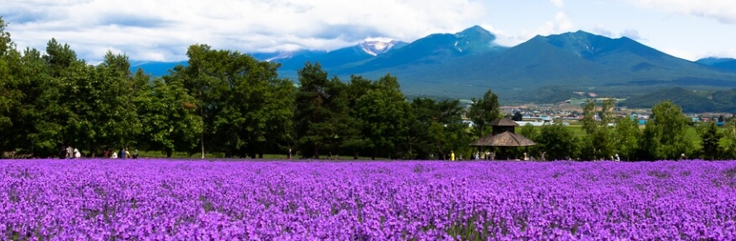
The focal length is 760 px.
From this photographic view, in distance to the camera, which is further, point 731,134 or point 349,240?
point 731,134

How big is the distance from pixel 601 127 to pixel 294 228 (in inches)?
3085

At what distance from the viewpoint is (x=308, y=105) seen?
193 ft

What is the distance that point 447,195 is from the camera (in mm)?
8431

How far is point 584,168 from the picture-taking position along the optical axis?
54.9ft

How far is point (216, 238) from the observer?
471 centimetres

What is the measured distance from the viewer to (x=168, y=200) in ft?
24.3

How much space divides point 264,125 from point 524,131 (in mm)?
32882

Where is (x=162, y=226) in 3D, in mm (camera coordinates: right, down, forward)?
(-1400, 718, 5191)

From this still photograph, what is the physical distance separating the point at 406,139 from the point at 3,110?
32314 millimetres

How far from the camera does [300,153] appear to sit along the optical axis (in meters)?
57.7

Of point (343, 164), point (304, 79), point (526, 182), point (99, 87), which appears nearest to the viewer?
point (526, 182)

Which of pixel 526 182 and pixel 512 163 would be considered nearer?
pixel 526 182

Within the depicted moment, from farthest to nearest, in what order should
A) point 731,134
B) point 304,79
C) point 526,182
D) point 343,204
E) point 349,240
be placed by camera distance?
point 731,134
point 304,79
point 526,182
point 343,204
point 349,240

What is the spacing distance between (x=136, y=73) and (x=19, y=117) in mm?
8323

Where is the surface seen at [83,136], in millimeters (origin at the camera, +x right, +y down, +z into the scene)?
(-13879, 753, 36881)

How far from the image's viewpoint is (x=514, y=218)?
24.3 feet

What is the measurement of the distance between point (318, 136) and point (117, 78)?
791 inches

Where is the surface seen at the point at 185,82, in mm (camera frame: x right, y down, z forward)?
(-12059, -2537, 49934)

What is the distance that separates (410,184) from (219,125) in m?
40.3

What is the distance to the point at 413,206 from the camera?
23.9 ft

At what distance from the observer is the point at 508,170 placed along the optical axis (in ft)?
54.6

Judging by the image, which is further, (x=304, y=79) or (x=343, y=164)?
(x=304, y=79)
